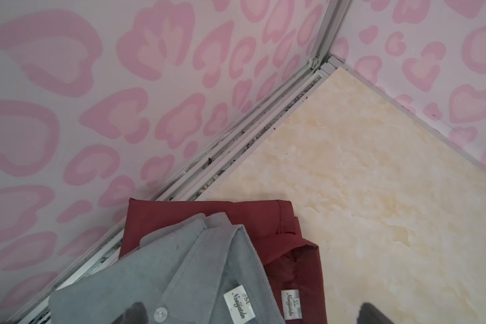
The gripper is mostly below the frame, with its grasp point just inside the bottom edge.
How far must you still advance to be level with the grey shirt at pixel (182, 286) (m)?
The grey shirt at pixel (182, 286) is 0.099m ahead.
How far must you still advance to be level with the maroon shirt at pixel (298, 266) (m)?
The maroon shirt at pixel (298, 266) is 0.158m ahead.
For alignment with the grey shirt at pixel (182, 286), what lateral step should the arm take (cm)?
Probably 6.7cm left.
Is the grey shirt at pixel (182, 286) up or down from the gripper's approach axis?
The gripper should go down.
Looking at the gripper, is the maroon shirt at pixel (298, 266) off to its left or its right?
From what I can see, right.
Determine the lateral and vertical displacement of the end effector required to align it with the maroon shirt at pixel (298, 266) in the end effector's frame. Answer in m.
You'd move 0.067m right and 0.129m down.
